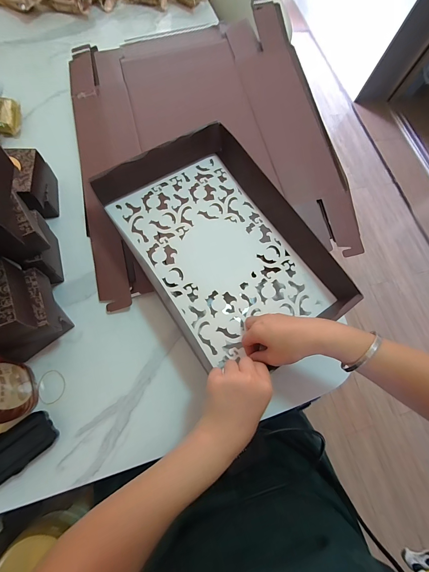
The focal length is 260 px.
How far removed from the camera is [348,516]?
38.9 cm

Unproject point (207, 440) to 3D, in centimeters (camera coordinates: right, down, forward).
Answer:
(-0.8, 17.4, 29.8)

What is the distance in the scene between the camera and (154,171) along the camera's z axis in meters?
0.495

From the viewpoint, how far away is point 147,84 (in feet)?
1.954

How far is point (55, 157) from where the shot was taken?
525mm

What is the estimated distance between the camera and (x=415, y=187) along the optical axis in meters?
1.635

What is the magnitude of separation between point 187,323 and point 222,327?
5.9 centimetres

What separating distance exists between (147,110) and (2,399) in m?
0.589

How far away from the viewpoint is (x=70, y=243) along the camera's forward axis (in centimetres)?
47.8

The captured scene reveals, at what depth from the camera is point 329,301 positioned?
0.461 meters

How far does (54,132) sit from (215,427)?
2.082ft

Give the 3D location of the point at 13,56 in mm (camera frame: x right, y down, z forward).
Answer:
(-470, -536, 617)

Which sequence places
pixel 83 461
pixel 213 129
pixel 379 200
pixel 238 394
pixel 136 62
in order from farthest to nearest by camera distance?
pixel 379 200 → pixel 136 62 → pixel 213 129 → pixel 83 461 → pixel 238 394

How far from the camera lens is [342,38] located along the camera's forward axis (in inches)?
76.80

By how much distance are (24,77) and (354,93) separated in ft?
6.686

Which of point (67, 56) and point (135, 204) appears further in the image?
point (67, 56)

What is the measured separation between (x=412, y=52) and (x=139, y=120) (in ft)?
6.838

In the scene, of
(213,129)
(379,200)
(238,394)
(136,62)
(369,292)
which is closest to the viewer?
(238,394)

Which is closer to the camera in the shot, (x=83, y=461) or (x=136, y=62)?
(x=83, y=461)

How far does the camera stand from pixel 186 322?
17.02 inches

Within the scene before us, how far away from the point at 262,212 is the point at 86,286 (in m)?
0.344

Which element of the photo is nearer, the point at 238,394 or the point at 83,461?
the point at 238,394

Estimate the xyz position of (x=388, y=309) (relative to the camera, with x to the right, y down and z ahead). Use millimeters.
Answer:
(863, 118, 1313)
